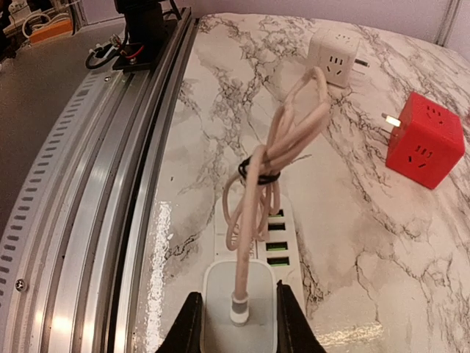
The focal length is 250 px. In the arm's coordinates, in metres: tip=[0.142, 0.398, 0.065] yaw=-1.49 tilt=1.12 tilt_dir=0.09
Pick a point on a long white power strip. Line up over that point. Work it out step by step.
Long white power strip: at (280, 251)
Spot straight below the gripper: (231, 304)
Offset right in the picture ≈ 0.033 m
Offset up in the picture ≈ 0.044 m
Picture right, in the arm's axes = (cos(yaw), sin(yaw)) = (cos(-1.49), sin(-1.49)) = (0.081, -0.997)
Picture up, in the arm's axes = (-sin(yaw), cos(yaw)) = (0.997, 0.081)
Move = offset right * picture right + offset up * picture up = 0.033 * (0.081, -0.997) + 0.044 * (0.997, 0.081) = (0.047, -0.029) m
Target = tip + move = (0.142, 0.398) + (0.047, -0.029) = (0.189, 0.369) m
Distance to move = sqrt(0.047^2 + (-0.029)^2) = 0.055 m
Lined up before moving (within 0.02 m)? 0.055 >= 0.02, so no
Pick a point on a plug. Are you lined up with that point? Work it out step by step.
Plug: at (427, 146)
Spot straight below the gripper: (231, 304)
Offset right in the picture ≈ 0.166 m
Offset up in the picture ≈ 0.105 m
Picture right, in the arm's axes = (cos(yaw), sin(yaw)) = (cos(-1.49), sin(-1.49)) = (0.081, -0.997)
Picture up, in the arm's axes = (-sin(yaw), cos(yaw)) = (0.997, 0.081)
Move = offset right * picture right + offset up * picture up = 0.166 * (0.081, -0.997) + 0.105 * (0.997, 0.081) = (0.118, -0.157) m
Target = tip + move = (0.142, 0.398) + (0.118, -0.157) = (0.260, 0.241) m
Distance to move = sqrt(0.118^2 + (-0.157)^2) = 0.196 m
Lined up (within 0.02 m)? 0.196 >= 0.02, so no
